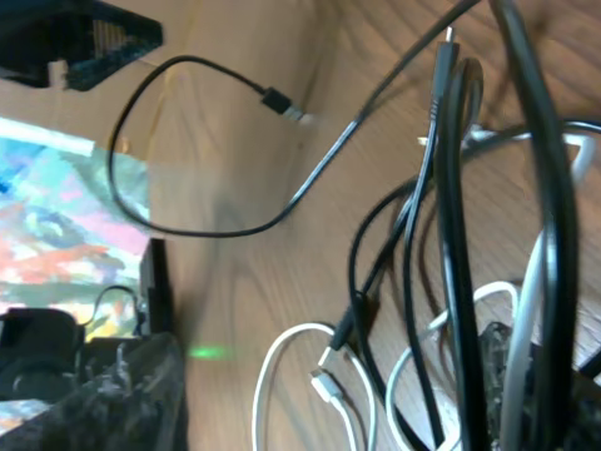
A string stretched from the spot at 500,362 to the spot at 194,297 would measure 16 inches.
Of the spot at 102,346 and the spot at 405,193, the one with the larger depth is the spot at 102,346.
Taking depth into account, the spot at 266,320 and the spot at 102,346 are 10 inches apart.
